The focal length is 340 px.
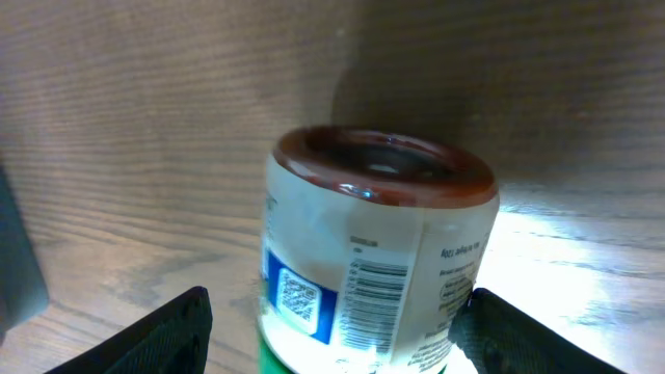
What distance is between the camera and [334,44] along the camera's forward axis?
12.7cm

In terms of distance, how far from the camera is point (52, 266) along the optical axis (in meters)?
0.262

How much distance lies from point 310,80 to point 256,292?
0.116 m

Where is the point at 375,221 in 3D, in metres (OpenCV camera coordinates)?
(0.008, 0.007, 0.069)

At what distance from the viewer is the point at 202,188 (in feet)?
0.578

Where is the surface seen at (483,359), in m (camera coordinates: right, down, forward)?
(0.038, 0.044, 0.085)

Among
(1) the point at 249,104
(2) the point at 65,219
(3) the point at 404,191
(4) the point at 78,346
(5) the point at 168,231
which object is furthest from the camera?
(4) the point at 78,346

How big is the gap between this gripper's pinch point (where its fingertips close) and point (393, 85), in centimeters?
8.0

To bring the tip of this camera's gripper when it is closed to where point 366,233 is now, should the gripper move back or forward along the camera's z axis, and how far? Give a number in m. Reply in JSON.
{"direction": "back", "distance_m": 0.025}

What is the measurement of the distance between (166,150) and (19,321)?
0.229 meters

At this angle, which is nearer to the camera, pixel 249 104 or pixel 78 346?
pixel 249 104

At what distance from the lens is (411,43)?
0.117 m

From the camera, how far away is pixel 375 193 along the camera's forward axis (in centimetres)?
6.8

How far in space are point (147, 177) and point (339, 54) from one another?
13.2 centimetres

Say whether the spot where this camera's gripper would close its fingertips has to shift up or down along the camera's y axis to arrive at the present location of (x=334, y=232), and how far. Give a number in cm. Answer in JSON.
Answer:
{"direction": "up", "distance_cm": 2.4}

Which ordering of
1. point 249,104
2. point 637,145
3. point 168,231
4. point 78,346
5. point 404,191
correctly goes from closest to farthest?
1. point 404,191
2. point 637,145
3. point 249,104
4. point 168,231
5. point 78,346

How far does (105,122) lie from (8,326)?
0.204 meters

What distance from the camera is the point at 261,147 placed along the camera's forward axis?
0.154 metres

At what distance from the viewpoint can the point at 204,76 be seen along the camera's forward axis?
0.154 m

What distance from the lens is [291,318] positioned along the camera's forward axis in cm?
8.1

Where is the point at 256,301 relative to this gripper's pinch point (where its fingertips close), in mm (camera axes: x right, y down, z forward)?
(-43, 30, 91)

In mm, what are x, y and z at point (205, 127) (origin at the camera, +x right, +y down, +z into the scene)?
(-63, -29, 163)

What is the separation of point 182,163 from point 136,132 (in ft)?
0.110

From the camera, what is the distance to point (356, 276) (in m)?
0.073

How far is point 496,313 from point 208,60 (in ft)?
0.483

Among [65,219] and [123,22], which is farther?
[65,219]
